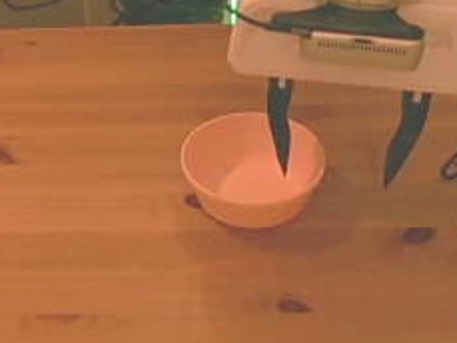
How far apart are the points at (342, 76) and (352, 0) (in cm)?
7.7
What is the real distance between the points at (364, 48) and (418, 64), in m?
0.043
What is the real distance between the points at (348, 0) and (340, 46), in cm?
5.2
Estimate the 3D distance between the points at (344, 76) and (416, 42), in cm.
6.0
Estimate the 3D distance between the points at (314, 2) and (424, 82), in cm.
10.9
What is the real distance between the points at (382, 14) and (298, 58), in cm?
7.5
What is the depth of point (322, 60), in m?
0.627
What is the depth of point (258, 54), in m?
0.636
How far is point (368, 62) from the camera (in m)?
0.620
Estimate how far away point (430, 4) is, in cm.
59.1
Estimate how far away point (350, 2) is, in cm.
57.7
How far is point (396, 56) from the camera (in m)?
0.613
